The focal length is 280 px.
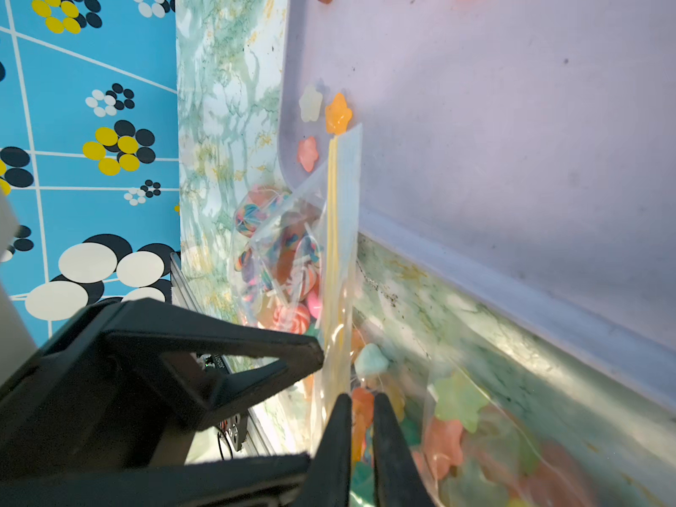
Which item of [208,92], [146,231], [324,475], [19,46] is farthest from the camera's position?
[146,231]

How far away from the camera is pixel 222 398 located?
0.136 m

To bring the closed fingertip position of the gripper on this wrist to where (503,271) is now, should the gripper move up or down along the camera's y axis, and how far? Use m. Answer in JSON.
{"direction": "up", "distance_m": 0.043}

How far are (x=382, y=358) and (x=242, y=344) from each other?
0.276 ft

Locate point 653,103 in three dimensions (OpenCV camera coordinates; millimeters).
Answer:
(87, -39, 73)

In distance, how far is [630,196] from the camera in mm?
78

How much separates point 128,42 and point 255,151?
0.387 meters

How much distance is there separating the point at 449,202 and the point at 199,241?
0.416 meters

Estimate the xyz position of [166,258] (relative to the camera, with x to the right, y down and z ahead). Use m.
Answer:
(-0.365, 0.009, 0.626)

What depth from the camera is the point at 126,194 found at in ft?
1.769

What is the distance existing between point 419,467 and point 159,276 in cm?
66.7

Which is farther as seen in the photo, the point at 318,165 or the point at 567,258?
the point at 318,165

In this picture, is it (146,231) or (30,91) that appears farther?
(146,231)

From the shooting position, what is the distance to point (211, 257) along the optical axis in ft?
1.357

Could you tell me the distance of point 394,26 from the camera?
13.2cm

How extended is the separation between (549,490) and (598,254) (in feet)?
0.233

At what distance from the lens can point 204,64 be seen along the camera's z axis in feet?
1.152

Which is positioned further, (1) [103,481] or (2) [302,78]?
(2) [302,78]

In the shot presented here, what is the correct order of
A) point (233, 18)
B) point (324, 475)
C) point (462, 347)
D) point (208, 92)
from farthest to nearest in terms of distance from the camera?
point (208, 92) → point (233, 18) → point (462, 347) → point (324, 475)

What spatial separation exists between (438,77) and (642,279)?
9.9cm

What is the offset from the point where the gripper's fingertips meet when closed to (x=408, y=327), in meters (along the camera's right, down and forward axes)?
(0.033, -0.012, 0.055)

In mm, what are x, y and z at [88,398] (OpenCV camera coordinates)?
(-85, 46, 103)

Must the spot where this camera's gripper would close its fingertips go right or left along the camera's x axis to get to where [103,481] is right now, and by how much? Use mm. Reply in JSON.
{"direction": "left", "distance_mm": 63}

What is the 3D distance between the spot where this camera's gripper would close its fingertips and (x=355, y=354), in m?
0.081

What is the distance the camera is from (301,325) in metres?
0.194

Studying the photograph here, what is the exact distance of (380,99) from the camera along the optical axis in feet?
0.471

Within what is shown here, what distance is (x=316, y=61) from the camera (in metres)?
0.179
